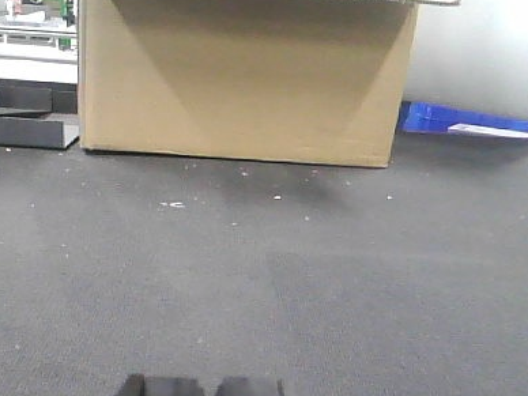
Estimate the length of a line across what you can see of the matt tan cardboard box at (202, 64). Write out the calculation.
True size ≈ 44.0 cm
Edges: (80, 57), (405, 77)
Size in the image = sqrt((405 - 80)^2 + (77 - 57)^2) = 326 px
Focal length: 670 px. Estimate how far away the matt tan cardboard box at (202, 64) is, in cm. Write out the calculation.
Distance from the camera = focal length * true size / size in the image = 670 * 44.0 / 326 = 90.4 cm
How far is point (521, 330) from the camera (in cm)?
49.0
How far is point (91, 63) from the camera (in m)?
0.876
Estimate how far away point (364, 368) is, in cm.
42.2
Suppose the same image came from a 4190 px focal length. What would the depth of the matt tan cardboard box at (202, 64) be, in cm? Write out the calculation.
Distance from the camera = focal length * true size / size in the image = 4190 * 44.0 / 326 = 565.5 cm
